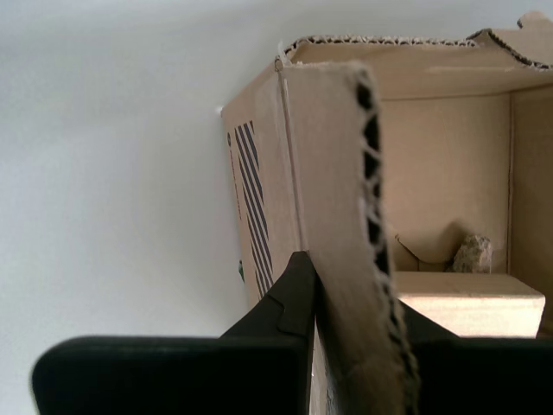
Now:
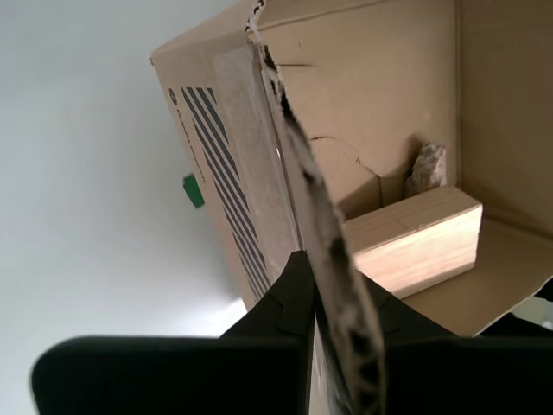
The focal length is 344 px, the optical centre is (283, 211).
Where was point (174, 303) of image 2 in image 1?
hidden
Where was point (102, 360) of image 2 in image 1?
on the gripper
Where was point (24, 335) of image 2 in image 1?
hidden
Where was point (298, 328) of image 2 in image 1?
on the gripper
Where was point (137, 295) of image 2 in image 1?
hidden
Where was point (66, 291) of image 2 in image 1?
hidden
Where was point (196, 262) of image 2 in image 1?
hidden
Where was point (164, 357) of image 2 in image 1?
on the gripper
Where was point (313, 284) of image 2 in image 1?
on the gripper
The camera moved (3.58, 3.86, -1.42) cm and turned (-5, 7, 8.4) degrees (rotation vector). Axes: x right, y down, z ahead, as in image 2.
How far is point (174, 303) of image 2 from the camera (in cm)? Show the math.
Match in image 1: hidden, so can't triangulate
Depth ≈ 25.6 cm
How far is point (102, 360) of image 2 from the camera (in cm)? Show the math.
Match in image 1: it moves with the camera, so can't triangulate
Depth ≈ 3.5 cm
